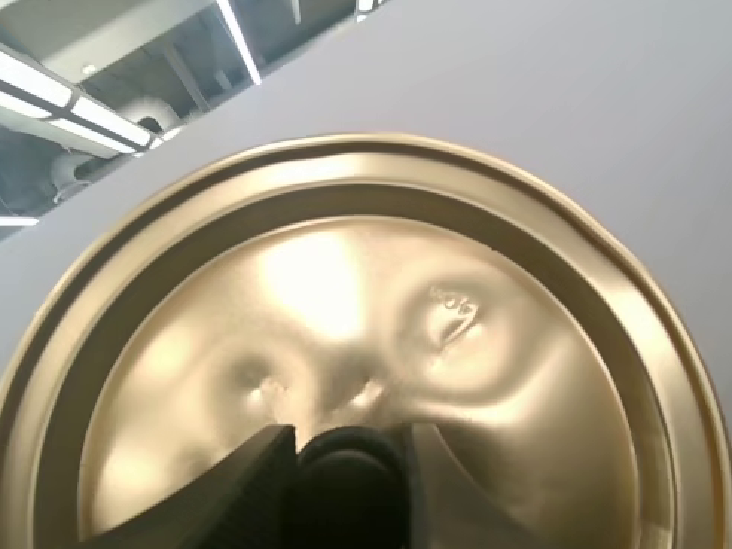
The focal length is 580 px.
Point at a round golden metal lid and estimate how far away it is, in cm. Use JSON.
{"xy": [387, 281], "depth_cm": 14.7}
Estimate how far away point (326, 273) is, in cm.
14.9
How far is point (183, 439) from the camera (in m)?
0.14
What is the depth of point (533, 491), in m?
0.14
